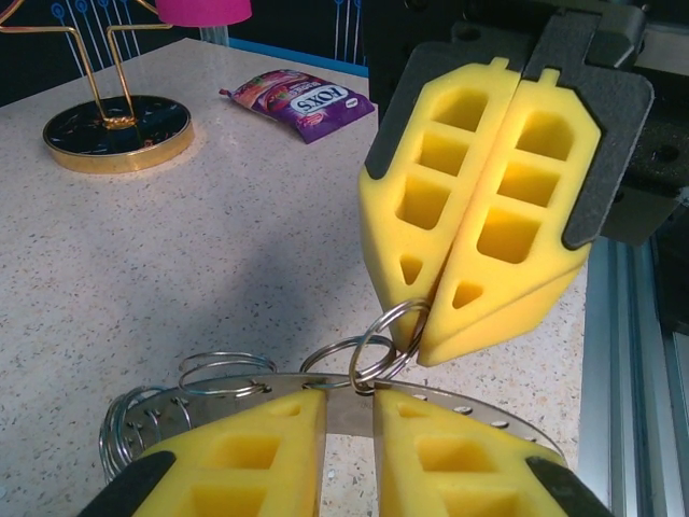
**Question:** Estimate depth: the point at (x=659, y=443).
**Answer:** 10.1 inches

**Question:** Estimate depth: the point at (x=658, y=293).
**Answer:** 13.7 inches

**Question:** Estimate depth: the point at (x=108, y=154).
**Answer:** 16.7 inches

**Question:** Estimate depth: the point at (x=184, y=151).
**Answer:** 18.7 inches

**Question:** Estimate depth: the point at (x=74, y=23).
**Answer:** 23.0 inches

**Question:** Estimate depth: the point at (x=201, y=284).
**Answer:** 13.0 inches

